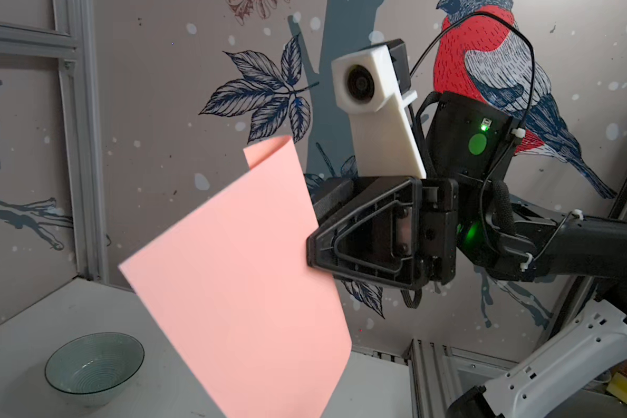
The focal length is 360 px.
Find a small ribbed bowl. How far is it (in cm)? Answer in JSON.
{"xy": [89, 369], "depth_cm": 52.3}
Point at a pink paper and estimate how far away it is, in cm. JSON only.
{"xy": [244, 310], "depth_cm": 14.2}
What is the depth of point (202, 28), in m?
0.605
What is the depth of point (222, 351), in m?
0.133
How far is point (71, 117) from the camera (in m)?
0.653
